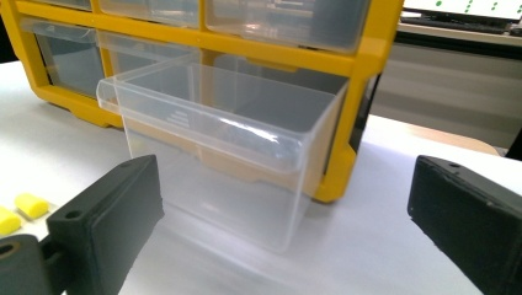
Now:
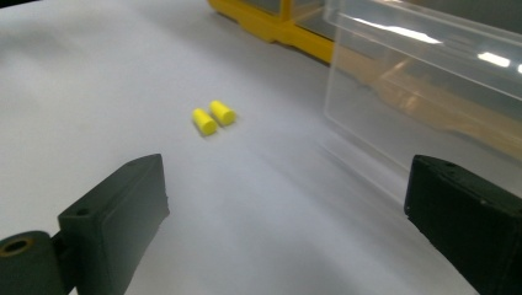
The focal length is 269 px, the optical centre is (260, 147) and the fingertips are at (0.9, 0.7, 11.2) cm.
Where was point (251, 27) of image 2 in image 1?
[83, 114]
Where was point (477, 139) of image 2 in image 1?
[276, 184]
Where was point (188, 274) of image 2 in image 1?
out of view
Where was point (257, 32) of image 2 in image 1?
[90, 119]
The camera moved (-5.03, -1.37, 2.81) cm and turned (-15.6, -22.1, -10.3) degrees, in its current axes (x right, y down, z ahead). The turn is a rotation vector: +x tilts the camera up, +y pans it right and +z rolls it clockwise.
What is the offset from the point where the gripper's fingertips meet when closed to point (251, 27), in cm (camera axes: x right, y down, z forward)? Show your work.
In image 1: (83, 114)
Lens distortion: small
With the camera's turn undone = (83, 114) rotated by (15.6, 22.1, 10.3) degrees = (212, 25)
Parallax in x = 212 - 251 = -39 px
Pixels from centre = 212 - 260 = -48 px
Depth = (focal length · move right - pixels from centre · move ahead) / parallax = (269 · (-5.03) - (-48) · 2.81) / (-39) = (-1353.07 - (-134.88)) / (-39) = -1218.19 / (-39) = 31.2 cm
Right of the camera = (x - centre x) · depth / focal length = (251 - 260) · 31.2 / 269 = -1.0 cm
Down from the camera = (y - centre y) · depth / focal length = (27 - 147) · 31.2 / 269 = -13.9 cm
From the fingertips = (right, down, depth) - fingertips = (-1.0, -13.9, 31.2) - (0.9, 0.7, 11.2) = (-1.9, -14.6, 20.0) cm
Between the fingers? no
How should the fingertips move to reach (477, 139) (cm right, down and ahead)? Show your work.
In image 1: (276, 184)
Lens distortion: small
With the camera's turn undone = (276, 184) rotated by (15.6, 22.1, 10.3) degrees = (387, 122)
Parallax in x = 387 - 477 = -90 px
Pixels from centre = 387 - 260 = 127 px
Depth = (focal length · move right - pixels from centre · move ahead) / parallax = (269 · (-5.03) - 127 · 2.81) / (-90) = (-1353.07 - 356.87) / (-90) = -1709.94 / (-90) = 19.0 cm
Right of the camera ≈ 15.5 cm
Down from the camera ≈ -0.5 cm
From the fingertips = (right, down, depth) - fingertips = (15.5, -0.5, 19.0) - (0.9, 0.7, 11.2) = (14.6, -1.2, 7.8) cm
Between the fingers? no
